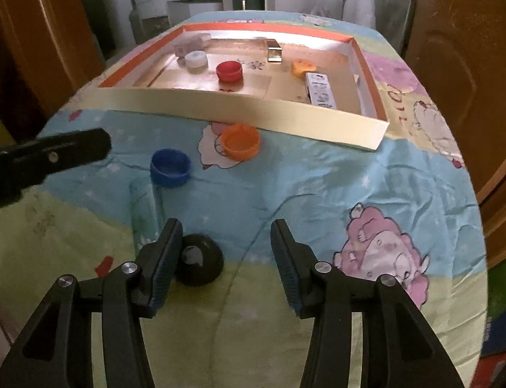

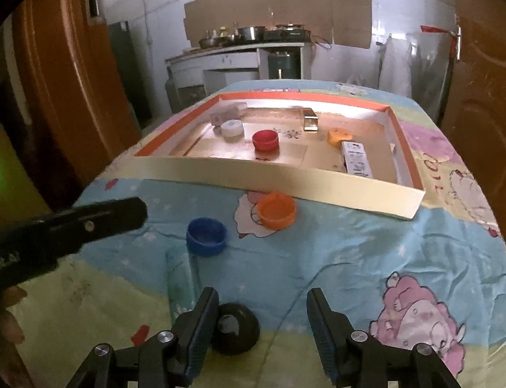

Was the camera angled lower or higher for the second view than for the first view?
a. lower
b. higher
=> b. higher
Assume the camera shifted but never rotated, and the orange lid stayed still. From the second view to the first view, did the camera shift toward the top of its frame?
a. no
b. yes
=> a. no
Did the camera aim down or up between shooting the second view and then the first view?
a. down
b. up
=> a. down
